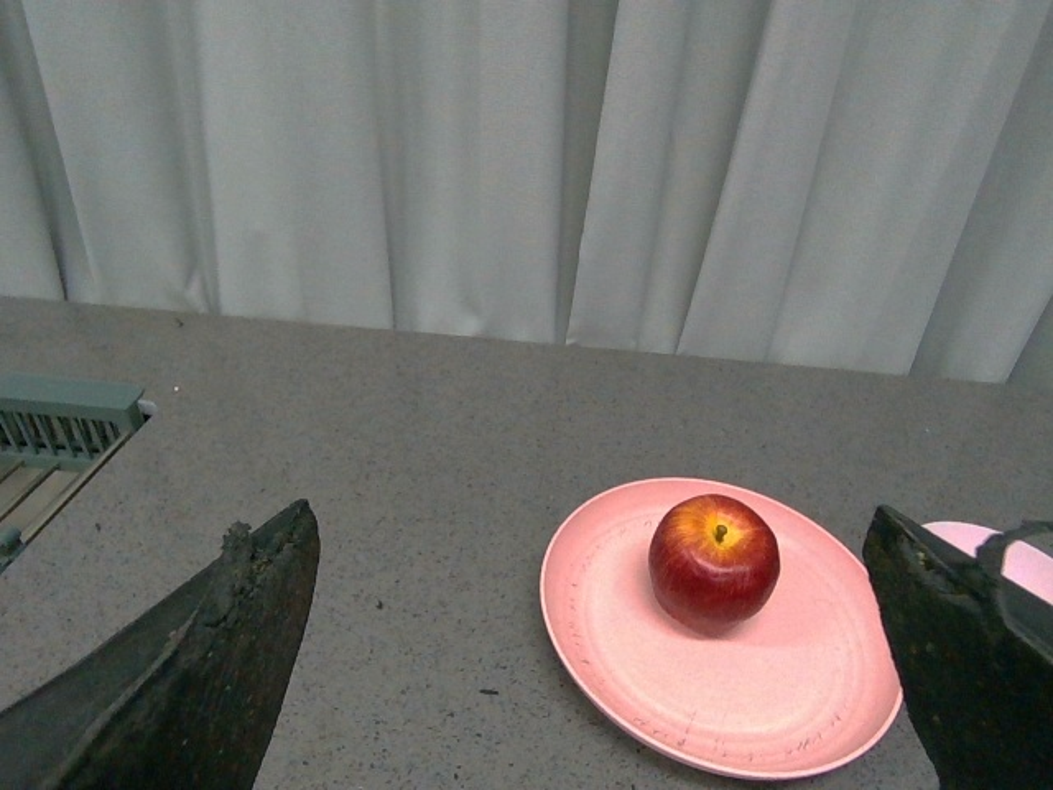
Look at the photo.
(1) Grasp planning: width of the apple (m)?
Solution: 0.08 m.
